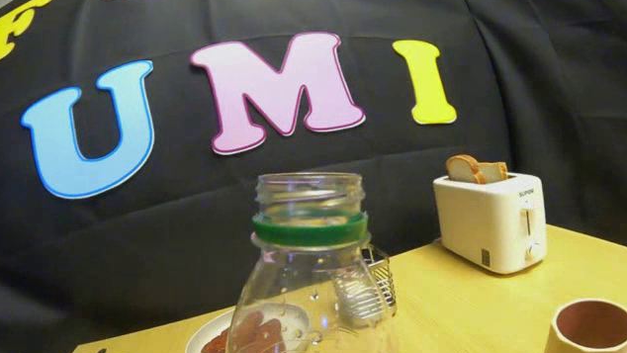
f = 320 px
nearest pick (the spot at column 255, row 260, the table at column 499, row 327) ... The table at column 499, row 327.
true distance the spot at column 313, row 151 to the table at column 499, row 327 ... 54.4 cm.
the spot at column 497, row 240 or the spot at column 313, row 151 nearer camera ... The spot at column 497, row 240.
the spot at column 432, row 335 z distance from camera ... 33.9 cm.
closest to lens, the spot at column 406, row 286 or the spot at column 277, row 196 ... The spot at column 277, row 196.
